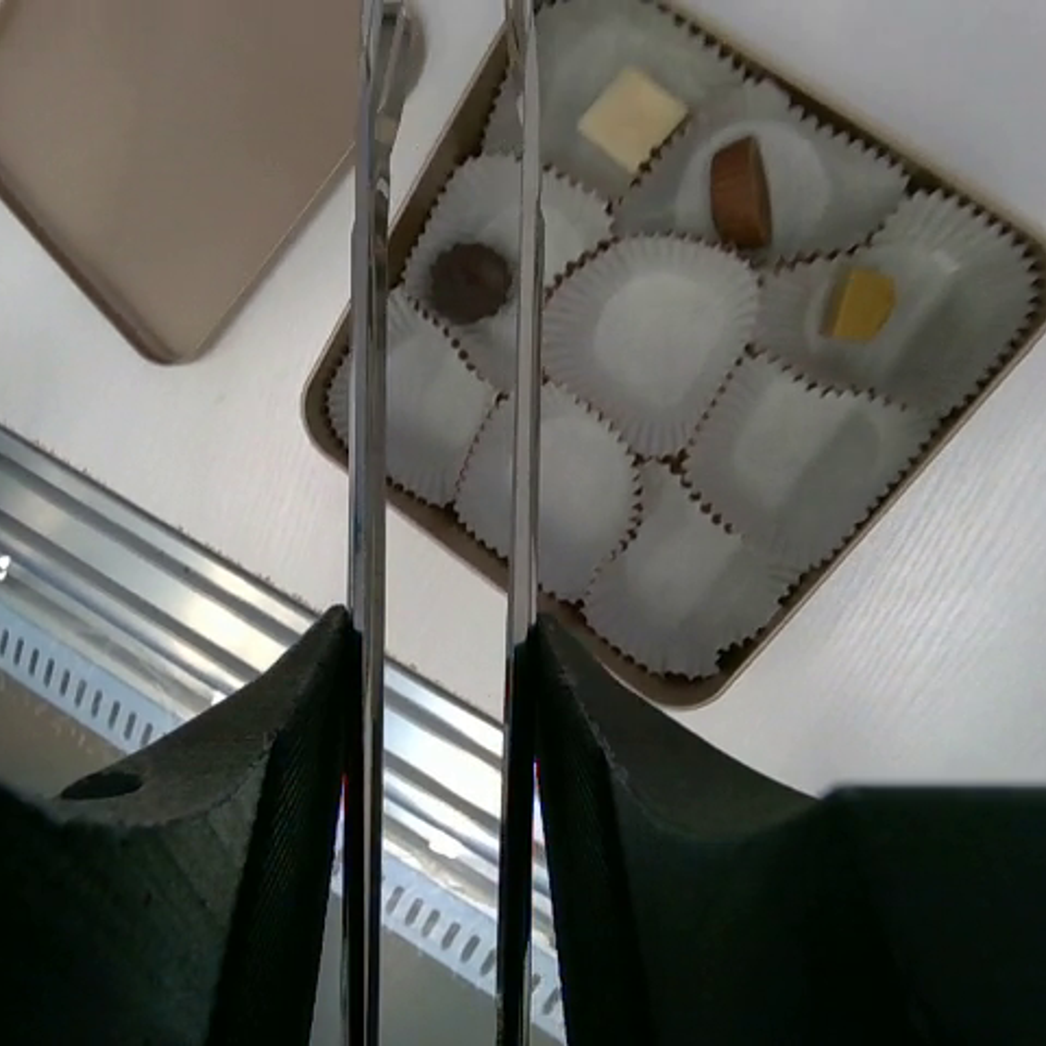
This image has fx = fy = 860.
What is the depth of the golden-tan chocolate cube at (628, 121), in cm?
26.9
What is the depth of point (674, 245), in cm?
28.5
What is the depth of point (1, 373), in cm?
43.1
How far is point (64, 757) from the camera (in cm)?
47.5
